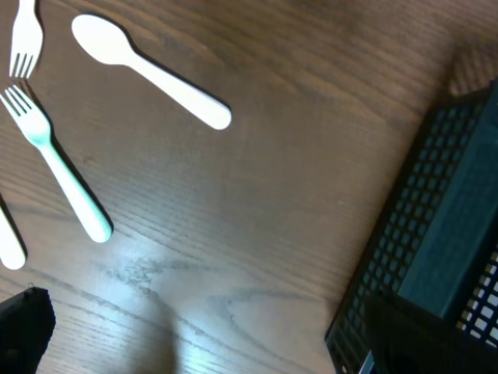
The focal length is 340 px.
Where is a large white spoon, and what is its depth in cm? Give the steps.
Location: (102, 37)
Endpoints: (74, 20), (228, 124)
Span in the image = sqrt((228 - 74)^2 + (124 - 20)^2) = 186 px
Real span: about 16.5 cm
Distance from the camera = focal length * real span / span in the image = 340 * 16.5 / 186 = 30.2 cm
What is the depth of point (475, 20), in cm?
30.2
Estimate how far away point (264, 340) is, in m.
0.343
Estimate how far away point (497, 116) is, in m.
0.298
